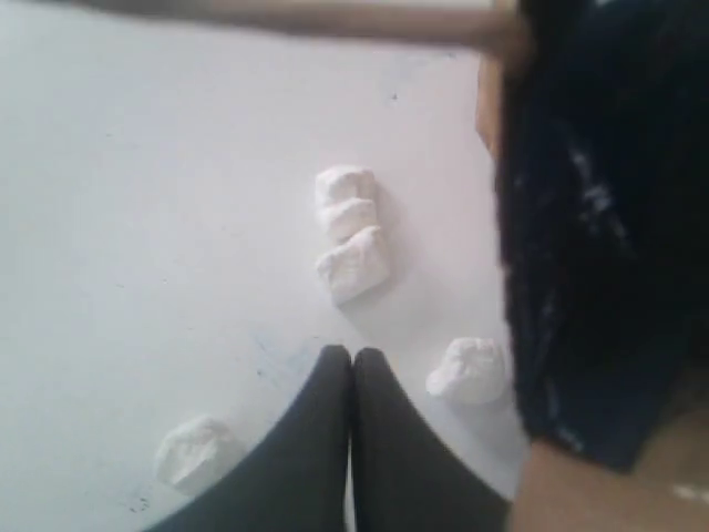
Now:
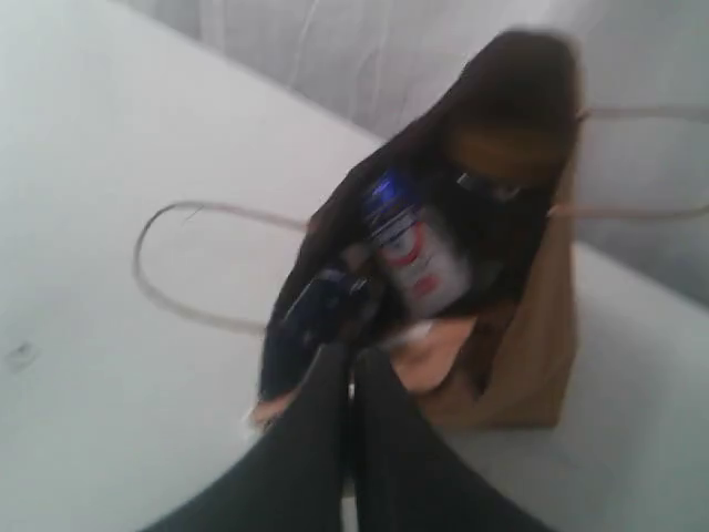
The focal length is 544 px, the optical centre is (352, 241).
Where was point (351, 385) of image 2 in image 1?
on the gripper
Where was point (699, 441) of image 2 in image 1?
out of view
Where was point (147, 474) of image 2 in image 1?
[50, 309]
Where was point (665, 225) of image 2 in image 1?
out of view
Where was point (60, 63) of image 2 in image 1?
out of view
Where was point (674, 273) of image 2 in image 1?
out of view
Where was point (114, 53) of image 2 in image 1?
out of view
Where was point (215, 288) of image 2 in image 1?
out of view
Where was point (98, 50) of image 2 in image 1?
out of view
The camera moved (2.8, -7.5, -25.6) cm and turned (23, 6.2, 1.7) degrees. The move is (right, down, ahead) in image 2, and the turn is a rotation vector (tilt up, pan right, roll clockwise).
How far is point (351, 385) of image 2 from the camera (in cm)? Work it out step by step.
Match in image 1: it moves with the camera, so can't triangulate
Depth ≈ 10.0 cm
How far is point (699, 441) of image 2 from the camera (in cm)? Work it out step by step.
Match in image 1: out of view, so can't triangulate
Depth ≈ 46.1 cm
